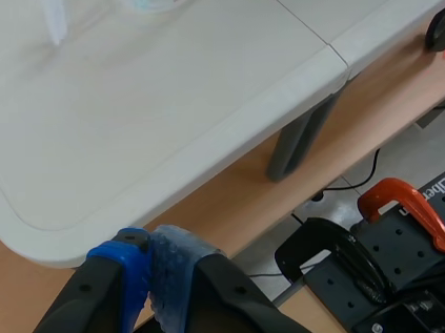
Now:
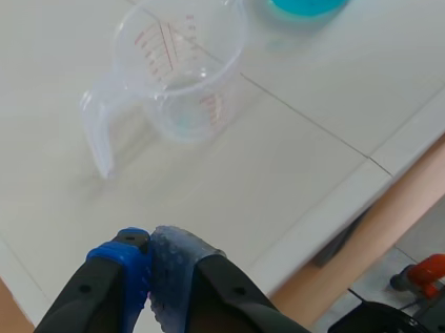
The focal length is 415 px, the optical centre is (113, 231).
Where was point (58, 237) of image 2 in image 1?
[2, 103]
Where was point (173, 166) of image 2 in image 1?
[129, 39]
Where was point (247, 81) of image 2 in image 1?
out of view
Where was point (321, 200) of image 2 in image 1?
[272, 84]
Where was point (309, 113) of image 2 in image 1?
out of view
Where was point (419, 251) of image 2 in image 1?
hidden
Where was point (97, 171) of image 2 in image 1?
[50, 39]
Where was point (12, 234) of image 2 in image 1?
out of view
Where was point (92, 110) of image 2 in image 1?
out of view
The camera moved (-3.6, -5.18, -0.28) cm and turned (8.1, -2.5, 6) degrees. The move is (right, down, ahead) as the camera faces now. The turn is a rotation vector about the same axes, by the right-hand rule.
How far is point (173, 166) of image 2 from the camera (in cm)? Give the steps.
In image 1: (129, 39)
Lens distortion: small
Without the rotation = (129, 39) rotated by (-8.1, 2.5, -6) degrees = (130, 104)
Disparity in y = 104 - 166 = -62 px
Pixels from centre = 104 - 231 = -127 px
Depth = (focal length * move down - pixels from centre * move ahead) / disparity = (415 * (-5.18) - (-127) * (-0.28)) / (-62) = (-2149.7 - 35.56) / (-62) = -2185.26 / (-62) = 35.2 cm
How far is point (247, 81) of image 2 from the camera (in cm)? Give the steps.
In image 1: out of view, so can't triangulate
Estimated depth ~ 35.3 cm
